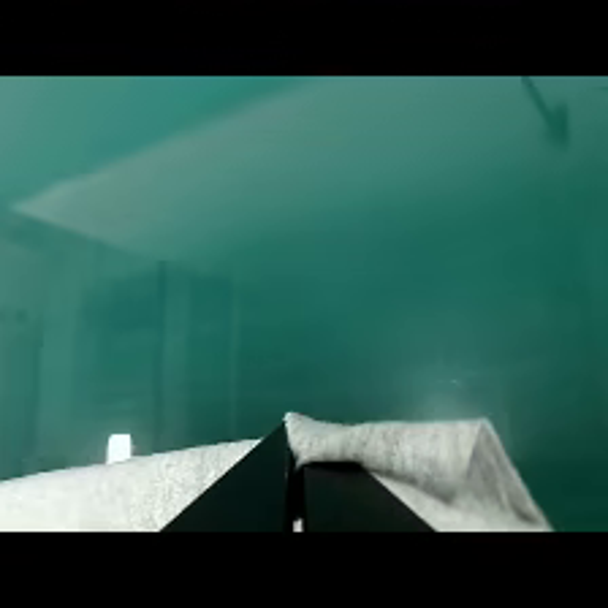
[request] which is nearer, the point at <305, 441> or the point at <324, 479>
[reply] The point at <324, 479>.
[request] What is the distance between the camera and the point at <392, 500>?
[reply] 13.8 cm.
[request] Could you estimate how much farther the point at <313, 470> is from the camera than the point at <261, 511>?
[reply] 2.3 cm.
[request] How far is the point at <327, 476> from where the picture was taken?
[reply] 15.3 cm.
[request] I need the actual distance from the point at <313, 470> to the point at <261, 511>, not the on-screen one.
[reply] 2.7 cm.
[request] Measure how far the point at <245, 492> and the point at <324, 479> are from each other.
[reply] 2.1 cm.
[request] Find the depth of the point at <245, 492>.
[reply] 14.3 cm.
